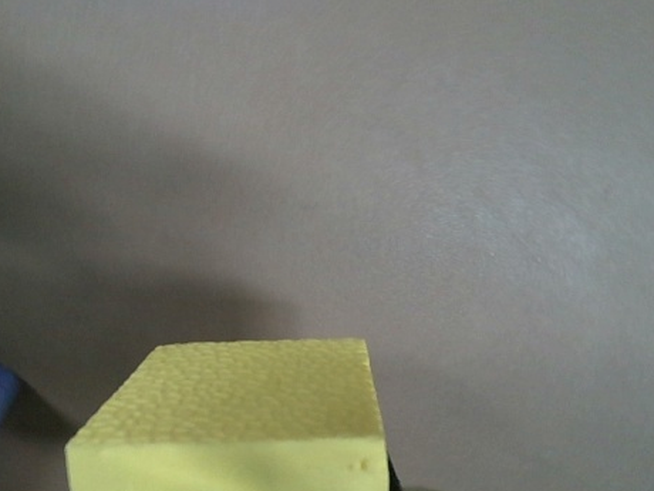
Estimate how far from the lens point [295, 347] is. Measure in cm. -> Seen from the camera, point [295, 347] lies at a depth of 15.2 centimeters.
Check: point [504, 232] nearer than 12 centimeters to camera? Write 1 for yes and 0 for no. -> 0
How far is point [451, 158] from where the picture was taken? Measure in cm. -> In this image, the depth of point [451, 158] is roughly 21.0 centimeters.
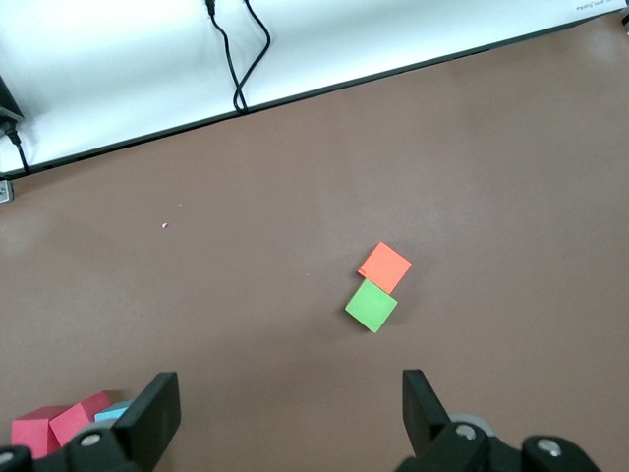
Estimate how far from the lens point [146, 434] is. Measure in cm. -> Seen from the camera, point [146, 434] lies at a depth of 12.0 centimeters.
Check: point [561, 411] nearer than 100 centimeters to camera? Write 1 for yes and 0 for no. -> 1
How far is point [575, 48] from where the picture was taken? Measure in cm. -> In this image, the depth of point [575, 48] is roughly 65.1 centimeters.
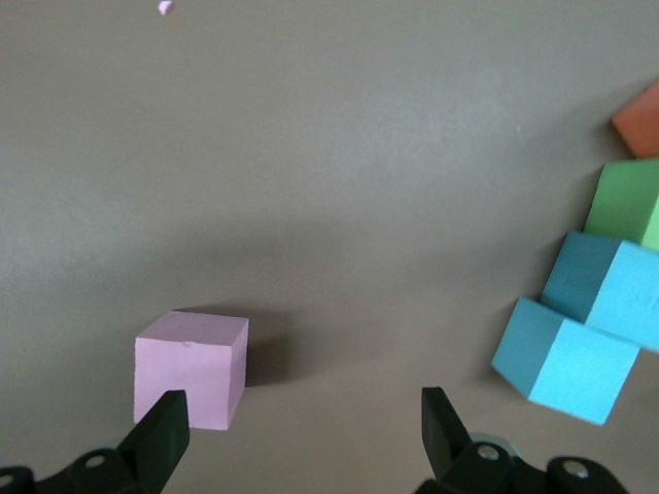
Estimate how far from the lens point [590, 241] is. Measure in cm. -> Seen from the camera, point [590, 241] lies at a depth of 28.6 centimeters.
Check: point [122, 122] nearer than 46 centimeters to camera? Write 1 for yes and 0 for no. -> 1
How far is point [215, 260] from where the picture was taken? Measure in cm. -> In this image, the depth of point [215, 260] is roughly 30.6 centimeters.
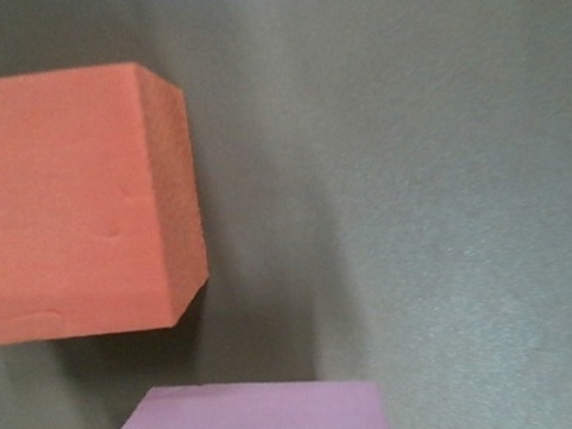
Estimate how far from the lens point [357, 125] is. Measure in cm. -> Seen from the camera, point [357, 125] lies at a depth of 18.7 centimeters.
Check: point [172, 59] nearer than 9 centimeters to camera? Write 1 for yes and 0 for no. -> 0
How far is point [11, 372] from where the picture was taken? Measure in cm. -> In this image, the depth of point [11, 372] is roughly 19.5 centimeters.
